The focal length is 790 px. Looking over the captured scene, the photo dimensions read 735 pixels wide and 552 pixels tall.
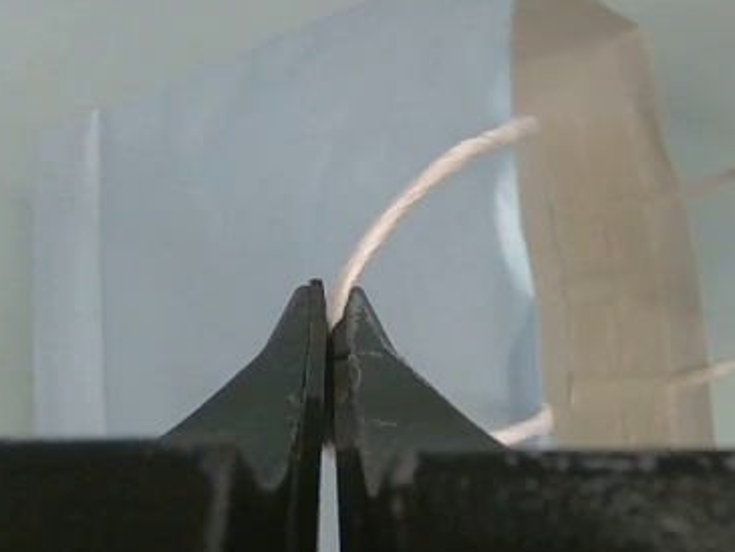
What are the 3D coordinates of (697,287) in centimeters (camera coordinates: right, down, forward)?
(18.0, 0.5, 43.8)

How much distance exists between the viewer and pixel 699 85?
1.491 feet

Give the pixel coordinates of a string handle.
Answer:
(431, 168)

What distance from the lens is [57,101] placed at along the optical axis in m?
0.477

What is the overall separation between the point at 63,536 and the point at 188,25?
1.597ft

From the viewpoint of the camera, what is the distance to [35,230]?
46.1 centimetres

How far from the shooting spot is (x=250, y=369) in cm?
10.4

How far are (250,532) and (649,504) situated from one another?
0.023 meters

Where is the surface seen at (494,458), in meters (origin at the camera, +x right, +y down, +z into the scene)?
(0.005, 0.008, 0.035)

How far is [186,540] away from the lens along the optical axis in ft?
0.110

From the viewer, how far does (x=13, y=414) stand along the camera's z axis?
45.5 cm

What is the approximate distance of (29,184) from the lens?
1.545 feet

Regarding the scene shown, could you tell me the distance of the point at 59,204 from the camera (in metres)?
0.454
